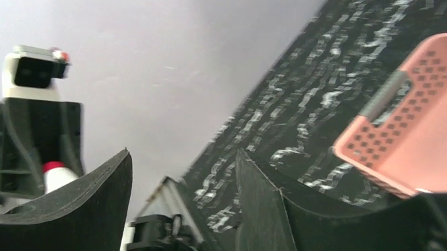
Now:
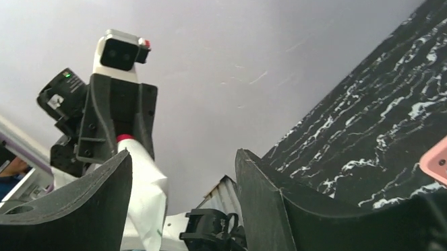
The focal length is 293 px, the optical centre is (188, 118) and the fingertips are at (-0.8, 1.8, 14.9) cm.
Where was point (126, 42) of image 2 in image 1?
[41, 59]
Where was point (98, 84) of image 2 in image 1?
[14, 109]
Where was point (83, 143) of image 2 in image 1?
[4, 176]
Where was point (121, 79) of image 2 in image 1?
[39, 99]
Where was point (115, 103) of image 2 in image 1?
[36, 127]
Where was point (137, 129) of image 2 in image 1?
[64, 153]
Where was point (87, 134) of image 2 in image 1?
[8, 166]
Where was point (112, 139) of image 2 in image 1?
[38, 172]
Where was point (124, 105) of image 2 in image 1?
[47, 128]
